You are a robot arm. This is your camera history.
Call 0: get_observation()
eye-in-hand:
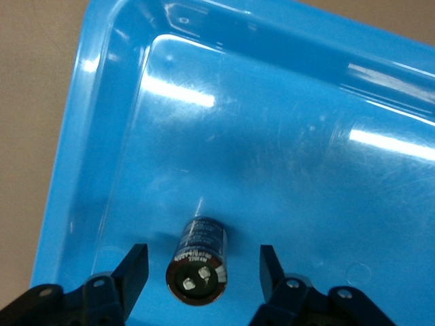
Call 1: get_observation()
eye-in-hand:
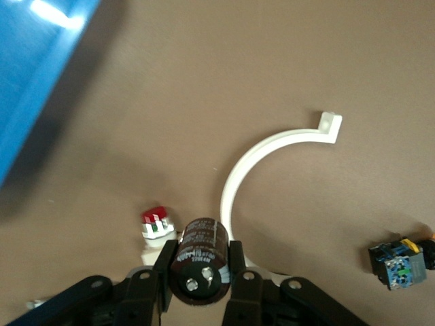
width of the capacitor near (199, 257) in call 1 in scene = 2.7 cm
